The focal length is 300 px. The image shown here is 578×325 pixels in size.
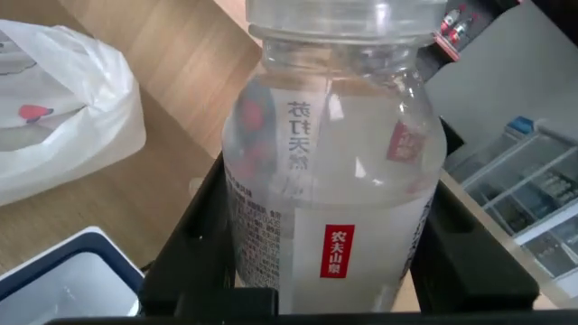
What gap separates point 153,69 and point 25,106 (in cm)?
20.8

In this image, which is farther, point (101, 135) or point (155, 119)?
point (155, 119)

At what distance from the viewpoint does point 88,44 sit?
342 millimetres

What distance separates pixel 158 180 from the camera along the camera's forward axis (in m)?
0.40

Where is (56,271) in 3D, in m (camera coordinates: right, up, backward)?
(-0.159, -0.076, -0.200)

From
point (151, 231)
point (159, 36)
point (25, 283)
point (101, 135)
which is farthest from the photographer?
point (159, 36)

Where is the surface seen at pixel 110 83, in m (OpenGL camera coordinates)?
(-0.197, 0.087, -0.326)

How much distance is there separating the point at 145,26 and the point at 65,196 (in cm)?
31.3

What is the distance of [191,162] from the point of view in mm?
478

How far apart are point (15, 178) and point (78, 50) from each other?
0.654 feet

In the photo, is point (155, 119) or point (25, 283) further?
point (155, 119)

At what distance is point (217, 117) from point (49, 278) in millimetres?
332

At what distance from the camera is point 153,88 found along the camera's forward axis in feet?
1.66

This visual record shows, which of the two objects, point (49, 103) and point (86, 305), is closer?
point (86, 305)

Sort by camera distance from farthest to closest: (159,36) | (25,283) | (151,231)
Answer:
1. (159,36)
2. (151,231)
3. (25,283)

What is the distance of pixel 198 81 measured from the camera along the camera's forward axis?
479mm

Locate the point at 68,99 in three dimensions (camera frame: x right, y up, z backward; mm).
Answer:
(-264, 74, -351)

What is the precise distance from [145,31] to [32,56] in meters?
0.19

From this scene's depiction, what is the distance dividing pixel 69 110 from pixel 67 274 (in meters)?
0.23

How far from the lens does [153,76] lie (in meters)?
0.50

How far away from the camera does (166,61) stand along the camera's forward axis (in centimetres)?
48.6

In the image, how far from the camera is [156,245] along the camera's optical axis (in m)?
0.34

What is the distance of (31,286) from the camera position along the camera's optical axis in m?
0.19
